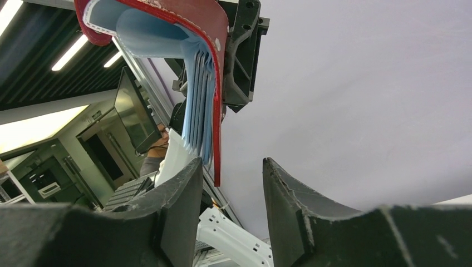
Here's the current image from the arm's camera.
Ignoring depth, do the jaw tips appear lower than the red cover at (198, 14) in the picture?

yes

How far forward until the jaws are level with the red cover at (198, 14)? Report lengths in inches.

1.5

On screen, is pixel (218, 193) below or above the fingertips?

below

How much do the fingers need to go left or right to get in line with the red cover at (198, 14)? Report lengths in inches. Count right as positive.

-0.6

